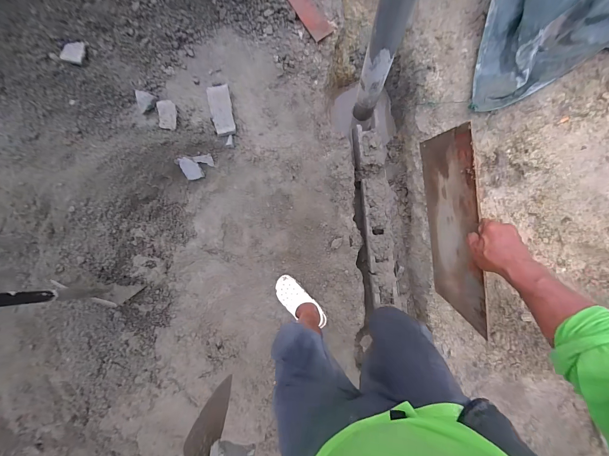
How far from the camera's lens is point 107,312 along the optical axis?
103.8 centimetres

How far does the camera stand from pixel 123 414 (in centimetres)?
107.0

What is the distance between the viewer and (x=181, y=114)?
115.5 cm

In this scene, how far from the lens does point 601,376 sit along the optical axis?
26.7 centimetres

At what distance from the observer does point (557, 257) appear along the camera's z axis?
0.945 metres

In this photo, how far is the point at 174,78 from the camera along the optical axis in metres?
1.165

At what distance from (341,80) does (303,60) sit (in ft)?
0.808

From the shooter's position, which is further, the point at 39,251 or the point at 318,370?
the point at 39,251

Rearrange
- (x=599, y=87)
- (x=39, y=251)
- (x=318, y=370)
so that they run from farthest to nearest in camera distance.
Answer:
(x=39, y=251)
(x=599, y=87)
(x=318, y=370)

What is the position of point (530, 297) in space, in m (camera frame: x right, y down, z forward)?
(0.310, 0.095, 0.364)

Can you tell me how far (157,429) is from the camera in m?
1.091

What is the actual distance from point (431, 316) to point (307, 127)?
95.5 centimetres

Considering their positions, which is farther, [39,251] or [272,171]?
[39,251]

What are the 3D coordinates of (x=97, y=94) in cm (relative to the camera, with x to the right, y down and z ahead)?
(-90.6, -58.6, 115.9)

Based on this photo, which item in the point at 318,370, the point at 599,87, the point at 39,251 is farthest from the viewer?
the point at 39,251

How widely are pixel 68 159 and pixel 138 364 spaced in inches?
37.89

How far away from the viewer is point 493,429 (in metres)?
0.423

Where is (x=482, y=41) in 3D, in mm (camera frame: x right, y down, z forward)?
(663, -697, 989)

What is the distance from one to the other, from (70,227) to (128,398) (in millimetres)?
744

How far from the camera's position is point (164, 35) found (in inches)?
44.32

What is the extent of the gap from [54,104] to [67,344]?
1.045 metres

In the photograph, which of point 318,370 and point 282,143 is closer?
point 318,370

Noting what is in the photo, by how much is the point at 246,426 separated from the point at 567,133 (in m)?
1.657
